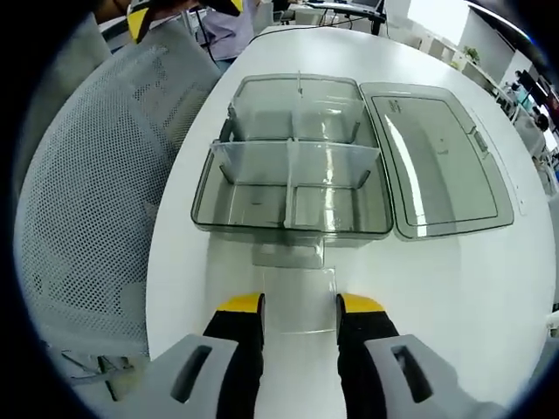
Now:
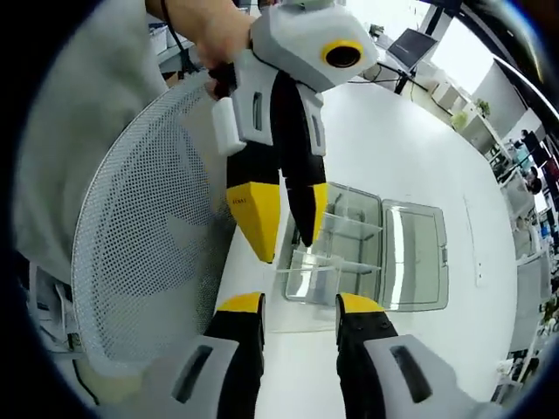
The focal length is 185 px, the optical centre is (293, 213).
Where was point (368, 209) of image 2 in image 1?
[345, 103]
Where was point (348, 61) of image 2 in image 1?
moved
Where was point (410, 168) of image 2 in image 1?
[399, 80]
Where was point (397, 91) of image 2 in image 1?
[375, 33]
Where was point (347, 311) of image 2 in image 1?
on the gripper
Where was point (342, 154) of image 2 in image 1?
[307, 72]
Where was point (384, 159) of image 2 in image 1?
[363, 72]
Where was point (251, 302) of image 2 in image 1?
on the gripper
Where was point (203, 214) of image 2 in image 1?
[141, 161]
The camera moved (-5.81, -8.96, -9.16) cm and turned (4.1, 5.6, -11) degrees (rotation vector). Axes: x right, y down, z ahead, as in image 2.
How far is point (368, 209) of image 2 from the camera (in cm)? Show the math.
Match in image 1: (345, 103)
Lens distortion: too large to triangulate
Depth by eye ≈ 27.6 cm
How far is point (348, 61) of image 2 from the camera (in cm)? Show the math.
Match in image 1: it moved, so can't triangulate
Depth by eye ≈ 8.3 cm
